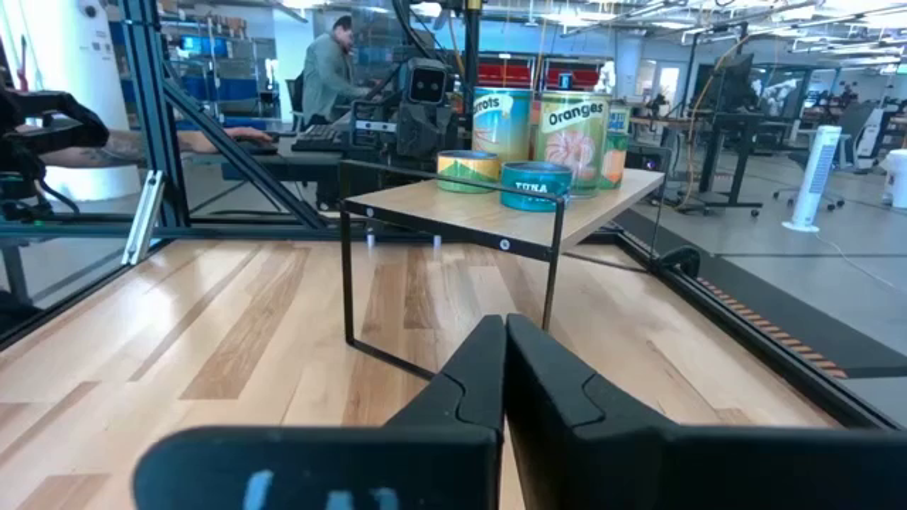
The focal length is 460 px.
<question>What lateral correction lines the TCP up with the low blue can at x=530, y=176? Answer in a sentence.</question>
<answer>I need to move sideways to line up with the low blue can at x=530, y=176, and the move is 2.0 in to the right.</answer>
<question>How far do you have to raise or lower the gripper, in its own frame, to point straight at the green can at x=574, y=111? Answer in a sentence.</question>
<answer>In the gripper's frame, the vertical correction needed to align with the green can at x=574, y=111 is 1.4 in up.</answer>
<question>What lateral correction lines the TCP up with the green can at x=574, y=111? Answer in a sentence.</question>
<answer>I need to move sideways to line up with the green can at x=574, y=111, and the move is 3.9 in to the right.</answer>
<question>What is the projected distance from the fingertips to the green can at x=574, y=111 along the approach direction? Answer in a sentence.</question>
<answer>The fingertips would draw even with the green can at x=574, y=111 after a forward move of 14.0 in.</answer>
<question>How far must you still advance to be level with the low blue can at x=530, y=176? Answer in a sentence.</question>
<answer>Counting only the direction the gripper points, the low blue can at x=530, y=176 is ahead of the jaw tips by 11.7 in.</answer>
